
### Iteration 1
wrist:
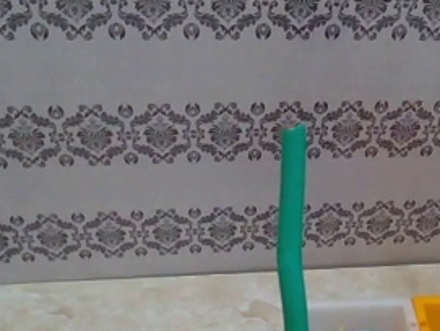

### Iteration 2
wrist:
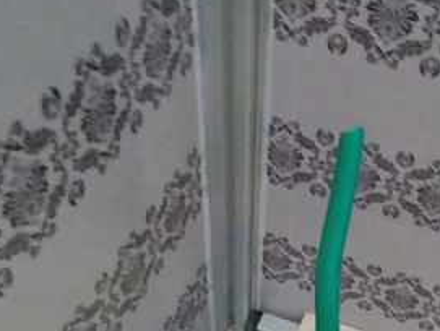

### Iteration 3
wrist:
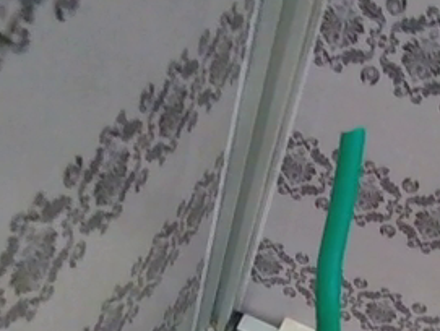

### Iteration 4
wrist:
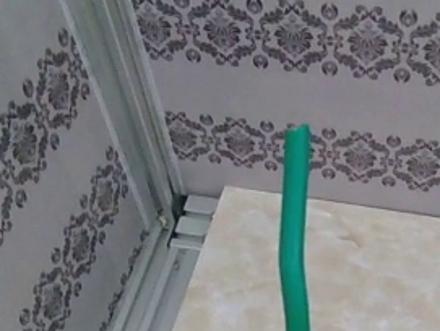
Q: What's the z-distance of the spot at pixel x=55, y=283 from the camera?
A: about 555 millimetres
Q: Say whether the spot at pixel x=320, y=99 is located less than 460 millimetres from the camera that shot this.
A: no
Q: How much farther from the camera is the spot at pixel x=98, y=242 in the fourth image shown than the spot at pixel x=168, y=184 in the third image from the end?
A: 193 millimetres
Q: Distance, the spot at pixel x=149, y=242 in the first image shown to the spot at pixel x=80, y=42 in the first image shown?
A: about 246 millimetres
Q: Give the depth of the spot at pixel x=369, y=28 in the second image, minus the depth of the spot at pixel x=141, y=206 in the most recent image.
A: -308 millimetres
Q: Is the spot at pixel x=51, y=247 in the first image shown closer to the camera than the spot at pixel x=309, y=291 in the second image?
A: no
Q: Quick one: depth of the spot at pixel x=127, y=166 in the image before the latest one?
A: about 327 millimetres
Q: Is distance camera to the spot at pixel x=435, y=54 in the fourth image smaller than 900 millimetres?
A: yes
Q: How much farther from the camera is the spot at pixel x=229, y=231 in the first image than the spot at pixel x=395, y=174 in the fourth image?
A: 95 millimetres
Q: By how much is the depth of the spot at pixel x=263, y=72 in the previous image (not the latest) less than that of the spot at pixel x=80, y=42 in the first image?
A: 101 millimetres
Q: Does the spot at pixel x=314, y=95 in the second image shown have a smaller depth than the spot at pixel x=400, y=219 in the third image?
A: yes
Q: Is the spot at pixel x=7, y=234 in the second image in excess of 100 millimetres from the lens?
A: yes
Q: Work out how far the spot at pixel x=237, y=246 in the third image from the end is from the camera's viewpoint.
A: about 554 millimetres
